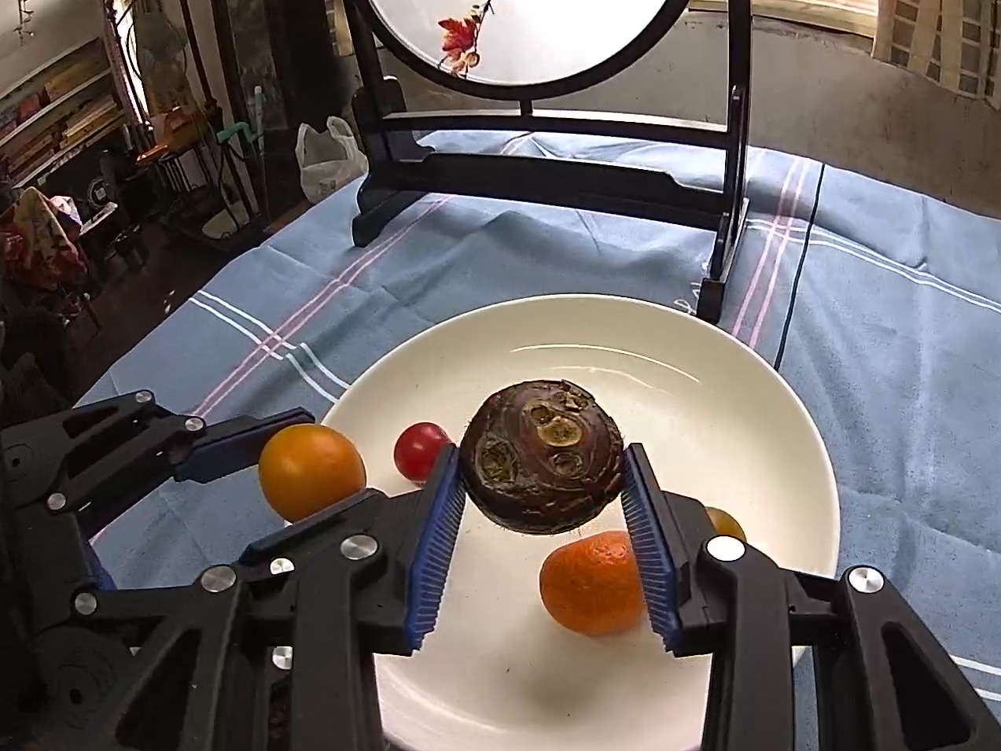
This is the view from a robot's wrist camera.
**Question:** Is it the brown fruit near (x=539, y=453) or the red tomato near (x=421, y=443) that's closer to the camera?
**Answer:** brown fruit

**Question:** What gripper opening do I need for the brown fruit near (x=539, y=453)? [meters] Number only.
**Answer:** 0.038

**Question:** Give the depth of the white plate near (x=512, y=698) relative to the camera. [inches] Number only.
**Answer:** 6.1

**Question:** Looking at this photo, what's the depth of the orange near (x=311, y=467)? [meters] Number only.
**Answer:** 0.141

